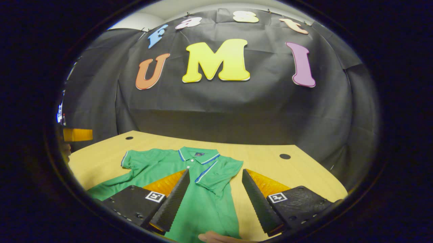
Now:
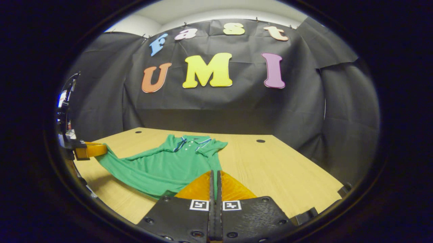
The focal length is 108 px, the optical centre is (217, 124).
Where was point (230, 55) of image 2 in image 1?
[245, 42]
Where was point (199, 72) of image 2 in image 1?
[204, 62]
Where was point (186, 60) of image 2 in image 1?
[187, 48]
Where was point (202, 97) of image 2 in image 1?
[208, 95]
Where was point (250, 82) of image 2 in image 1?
[275, 77]
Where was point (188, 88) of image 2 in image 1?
[190, 82]
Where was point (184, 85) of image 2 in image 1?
[184, 79]
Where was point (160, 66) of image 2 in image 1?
[157, 58]
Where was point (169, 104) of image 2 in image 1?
[165, 104]
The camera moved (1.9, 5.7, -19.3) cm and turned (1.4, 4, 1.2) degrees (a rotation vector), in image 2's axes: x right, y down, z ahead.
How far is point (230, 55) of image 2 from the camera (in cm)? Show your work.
Match in image 1: (245, 42)
Lens distortion: too large to triangulate
Depth ≈ 63.4 cm
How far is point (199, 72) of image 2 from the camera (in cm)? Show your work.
Match in image 1: (204, 62)
Lens distortion: too large to triangulate
Depth ≈ 68.3 cm
